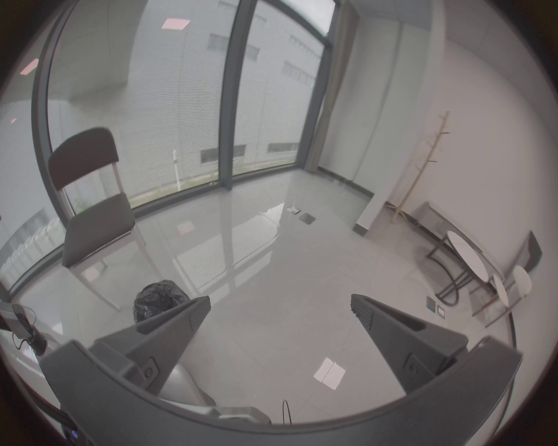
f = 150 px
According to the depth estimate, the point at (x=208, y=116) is one hundred ten centimetres from the camera.
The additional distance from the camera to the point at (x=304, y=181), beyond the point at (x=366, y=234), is sixty-eight centimetres.
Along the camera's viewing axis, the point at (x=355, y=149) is two hundred eleven centimetres out.
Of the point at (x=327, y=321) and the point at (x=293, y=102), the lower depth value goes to the point at (x=327, y=321).
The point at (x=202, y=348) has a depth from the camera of fifty-two centimetres.
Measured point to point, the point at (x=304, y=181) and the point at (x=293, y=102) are one hundred eleven centimetres apart.
